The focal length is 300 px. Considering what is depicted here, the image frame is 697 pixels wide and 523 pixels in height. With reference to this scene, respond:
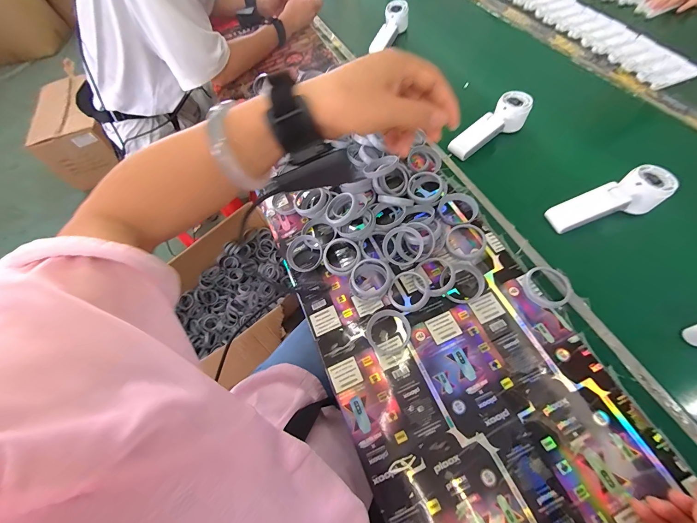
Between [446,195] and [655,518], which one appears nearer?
[655,518]

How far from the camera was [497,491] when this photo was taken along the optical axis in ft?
1.066

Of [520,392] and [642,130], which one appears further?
[642,130]

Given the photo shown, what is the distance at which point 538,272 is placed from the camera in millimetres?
432

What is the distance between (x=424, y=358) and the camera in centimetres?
39.6

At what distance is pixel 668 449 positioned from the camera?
322mm

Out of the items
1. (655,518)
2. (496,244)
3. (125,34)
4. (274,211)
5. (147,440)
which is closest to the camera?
(147,440)

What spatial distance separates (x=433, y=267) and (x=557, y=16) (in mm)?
759

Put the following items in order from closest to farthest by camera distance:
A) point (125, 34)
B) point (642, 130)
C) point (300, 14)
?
point (125, 34)
point (300, 14)
point (642, 130)

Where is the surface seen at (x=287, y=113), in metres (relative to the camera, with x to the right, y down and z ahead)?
(-0.045, -0.110, 0.224)

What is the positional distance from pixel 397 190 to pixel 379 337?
0.250 meters

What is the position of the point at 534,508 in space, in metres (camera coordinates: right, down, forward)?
(0.196, 0.260, 0.316)

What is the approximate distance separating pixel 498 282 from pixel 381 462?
0.281 meters

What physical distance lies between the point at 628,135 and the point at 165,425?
1.363 m

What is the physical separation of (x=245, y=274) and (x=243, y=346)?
0.410 metres

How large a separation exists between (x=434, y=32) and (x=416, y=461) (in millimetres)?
1941

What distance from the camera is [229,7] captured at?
0.957 m

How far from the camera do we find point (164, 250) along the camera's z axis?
50.29 inches

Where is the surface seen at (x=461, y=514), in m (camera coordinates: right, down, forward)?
(0.120, 0.268, 0.319)

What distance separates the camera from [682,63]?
1.996 feet

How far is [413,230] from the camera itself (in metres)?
0.460

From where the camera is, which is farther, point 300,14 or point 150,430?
point 300,14

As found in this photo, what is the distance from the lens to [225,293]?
1203 mm
